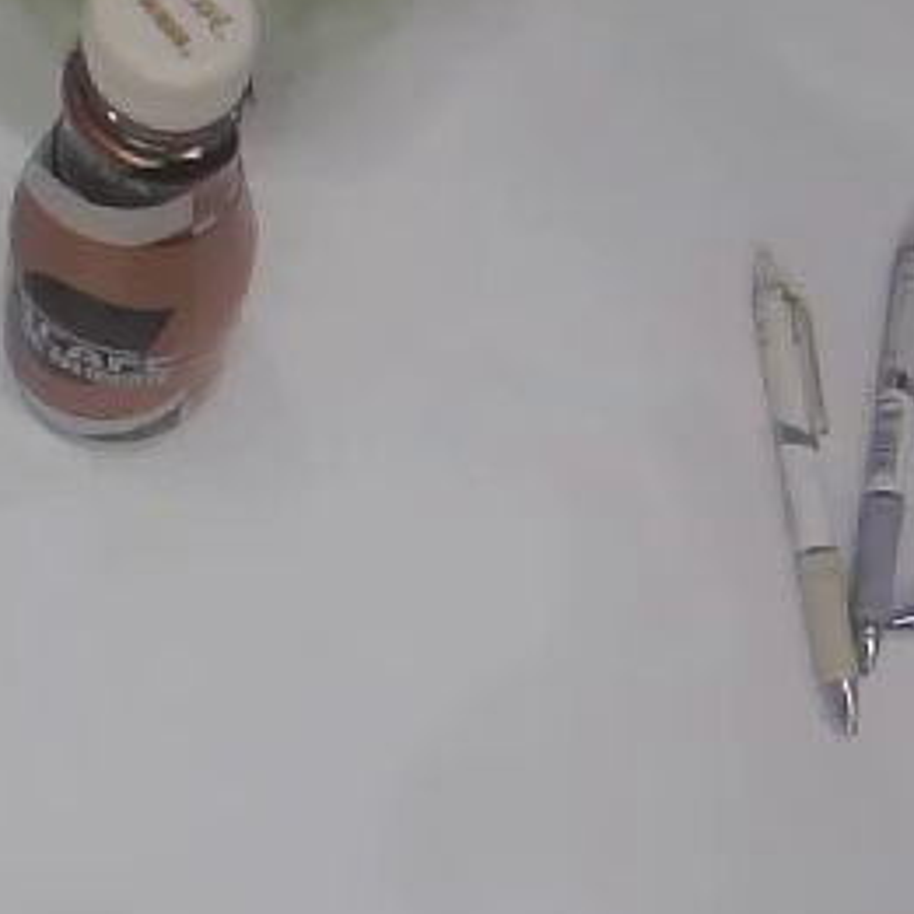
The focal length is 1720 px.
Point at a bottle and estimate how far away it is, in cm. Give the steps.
Position in the image: (127, 222)
Opposite edges: (19, 190), (246, 190)
Span in pixels = 246 - 19 = 227 px
Real span ~ 5.1 cm
Distance from the camera = focal length * real span / span in pixels = 1720 * 5.1 / 227 = 38.6 cm
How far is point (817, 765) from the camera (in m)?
0.495
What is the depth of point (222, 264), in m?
0.388
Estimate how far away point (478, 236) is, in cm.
50.9
